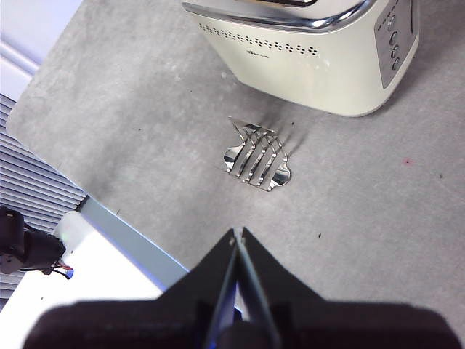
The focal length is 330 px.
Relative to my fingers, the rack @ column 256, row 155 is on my right.
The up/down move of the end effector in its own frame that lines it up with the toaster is 2.1 inches up.
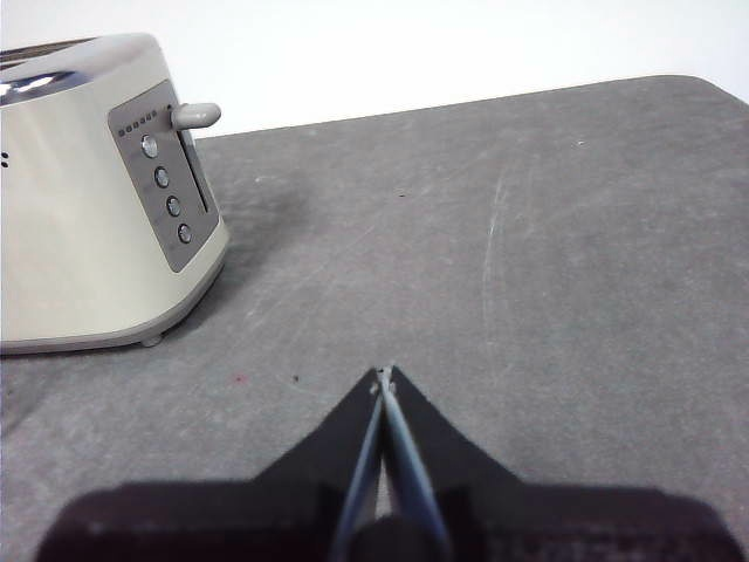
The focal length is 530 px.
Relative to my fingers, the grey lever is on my left.
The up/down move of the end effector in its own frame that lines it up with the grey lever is 1.8 inches up.
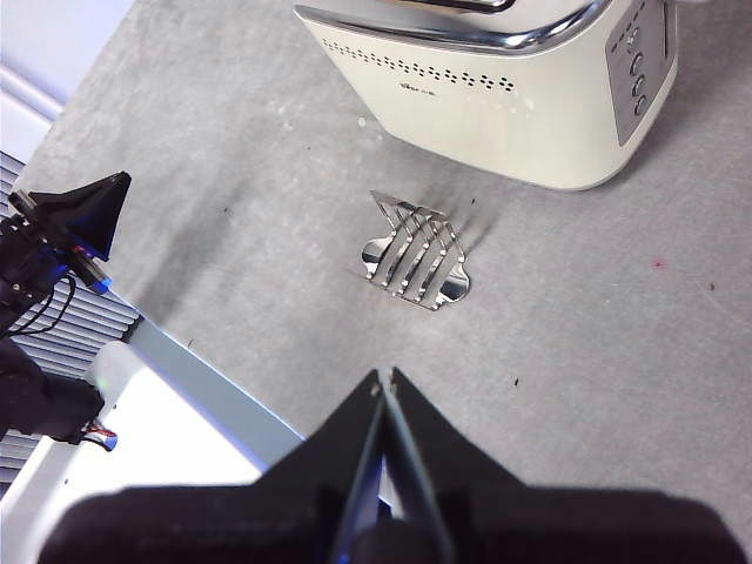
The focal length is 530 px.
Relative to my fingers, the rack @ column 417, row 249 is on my right.
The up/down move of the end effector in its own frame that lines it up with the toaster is 2.3 inches up.
